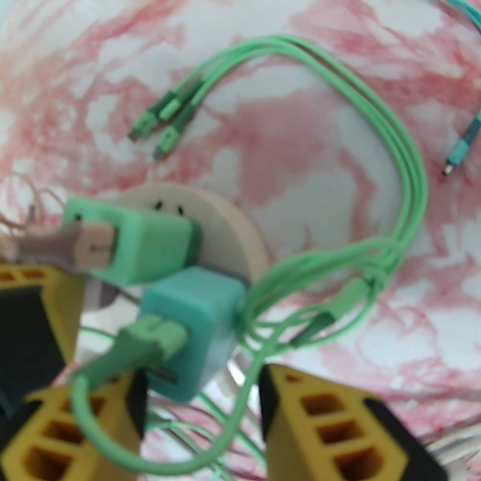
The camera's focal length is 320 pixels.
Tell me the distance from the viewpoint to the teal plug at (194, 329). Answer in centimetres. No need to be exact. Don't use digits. nine centimetres
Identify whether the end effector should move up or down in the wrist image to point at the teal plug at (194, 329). up
